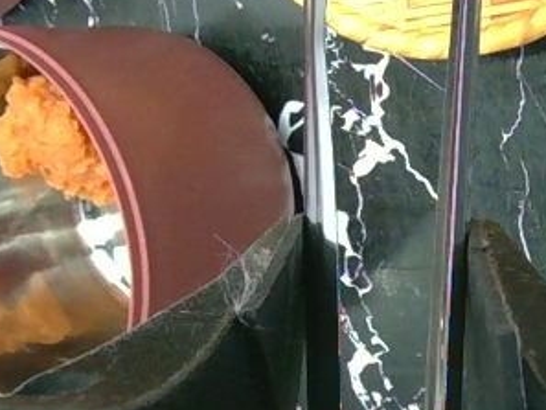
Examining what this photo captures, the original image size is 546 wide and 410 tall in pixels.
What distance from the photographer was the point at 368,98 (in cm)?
30.1

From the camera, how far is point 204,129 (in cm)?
28.2

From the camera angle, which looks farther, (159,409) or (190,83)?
(190,83)

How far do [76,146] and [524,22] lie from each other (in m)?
0.186

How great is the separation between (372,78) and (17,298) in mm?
179

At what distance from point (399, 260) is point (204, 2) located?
135 millimetres

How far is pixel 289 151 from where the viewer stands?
1.064 ft

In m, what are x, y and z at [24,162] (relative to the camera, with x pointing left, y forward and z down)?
(0.096, 0.340, -0.018)

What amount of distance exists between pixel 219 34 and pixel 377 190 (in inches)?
3.77

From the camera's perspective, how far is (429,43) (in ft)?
0.836

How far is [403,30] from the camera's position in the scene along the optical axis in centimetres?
26.2

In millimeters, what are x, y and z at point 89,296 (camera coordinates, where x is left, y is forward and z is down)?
(79, 382, 40)

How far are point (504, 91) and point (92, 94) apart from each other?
0.134 metres

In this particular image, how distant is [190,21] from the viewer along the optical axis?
0.347 meters

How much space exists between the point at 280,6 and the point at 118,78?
0.080m

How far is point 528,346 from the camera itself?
0.264 ft

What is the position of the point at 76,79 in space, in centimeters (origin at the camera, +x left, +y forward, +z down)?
(5.9, 25.7, -3.9)

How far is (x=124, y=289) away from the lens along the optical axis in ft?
1.264

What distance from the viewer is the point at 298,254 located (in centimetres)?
12.4

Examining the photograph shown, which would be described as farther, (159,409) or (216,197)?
(216,197)
